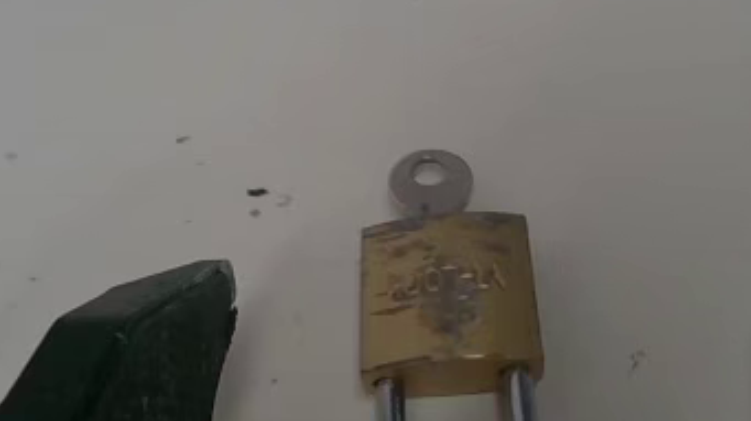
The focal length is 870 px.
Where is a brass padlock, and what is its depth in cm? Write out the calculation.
Location: (450, 325)
Endpoints: (362, 335), (538, 335)
Apparent size = 538 − 362 = 176 px
True size ≈ 2.2 cm
Distance from the camera = focal length × true size ÷ apparent size = 870 × 2.2 ÷ 176 = 10.9 cm
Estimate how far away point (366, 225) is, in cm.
12.5
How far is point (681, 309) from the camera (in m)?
0.117
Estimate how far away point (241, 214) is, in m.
0.127
